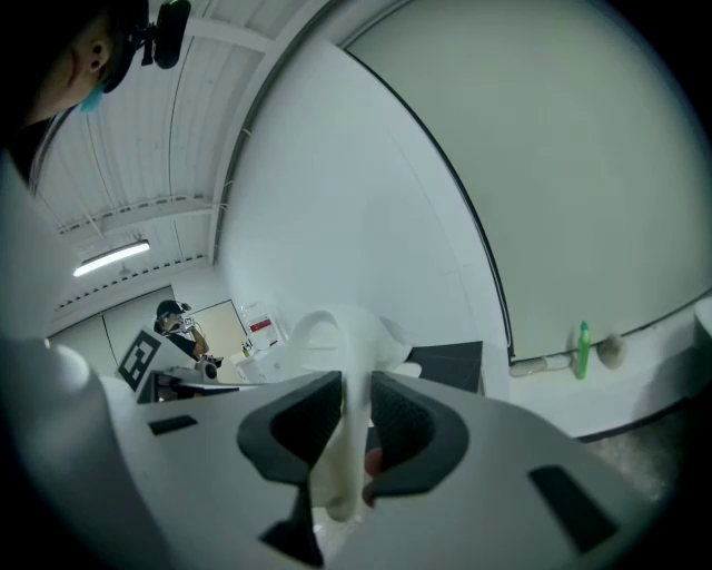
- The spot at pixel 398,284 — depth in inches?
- 24.5 inches.
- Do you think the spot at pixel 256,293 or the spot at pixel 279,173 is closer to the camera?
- The spot at pixel 279,173.
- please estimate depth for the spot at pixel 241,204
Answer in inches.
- 54.3 inches.
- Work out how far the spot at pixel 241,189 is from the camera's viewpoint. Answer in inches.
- 52.2 inches.
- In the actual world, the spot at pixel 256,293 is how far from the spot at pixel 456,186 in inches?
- 75.0 inches.
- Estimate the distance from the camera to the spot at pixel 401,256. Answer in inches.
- 23.2 inches.
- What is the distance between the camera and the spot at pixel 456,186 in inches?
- 16.4 inches.
